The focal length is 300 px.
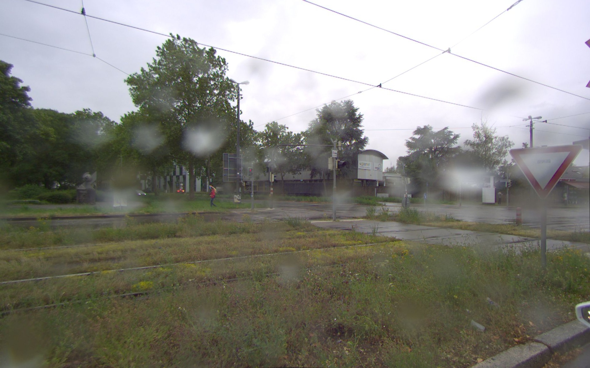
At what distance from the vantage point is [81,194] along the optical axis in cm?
3033

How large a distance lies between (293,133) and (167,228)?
49.3 m

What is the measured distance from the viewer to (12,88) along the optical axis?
2213cm

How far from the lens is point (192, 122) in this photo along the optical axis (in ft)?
104

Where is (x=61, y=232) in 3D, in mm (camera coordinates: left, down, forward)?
(6319, 1199, 8119)

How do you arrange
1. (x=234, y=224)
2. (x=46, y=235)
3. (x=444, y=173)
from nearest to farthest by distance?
(x=46, y=235) → (x=234, y=224) → (x=444, y=173)

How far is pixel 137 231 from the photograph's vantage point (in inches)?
352

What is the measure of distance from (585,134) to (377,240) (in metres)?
5.77

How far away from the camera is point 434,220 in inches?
536

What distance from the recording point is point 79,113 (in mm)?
62181

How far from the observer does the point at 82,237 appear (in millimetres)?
8189

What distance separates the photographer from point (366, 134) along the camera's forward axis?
191ft

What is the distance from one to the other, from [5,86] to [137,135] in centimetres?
1128

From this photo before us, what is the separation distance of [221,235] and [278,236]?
5.47 ft

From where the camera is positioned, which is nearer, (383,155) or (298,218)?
(298,218)

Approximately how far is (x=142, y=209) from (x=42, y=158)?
4276 centimetres

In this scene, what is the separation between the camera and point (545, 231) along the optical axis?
10.6 meters

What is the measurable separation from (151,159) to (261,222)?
103 ft

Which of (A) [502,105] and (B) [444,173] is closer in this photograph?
(A) [502,105]

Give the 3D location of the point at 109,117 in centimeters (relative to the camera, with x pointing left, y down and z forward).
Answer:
(4138, -1456, 6655)

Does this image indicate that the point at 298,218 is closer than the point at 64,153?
Yes

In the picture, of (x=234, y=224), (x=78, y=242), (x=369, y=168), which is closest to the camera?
(x=78, y=242)

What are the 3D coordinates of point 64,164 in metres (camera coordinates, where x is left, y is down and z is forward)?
(34.43, -3.08, 44.68)
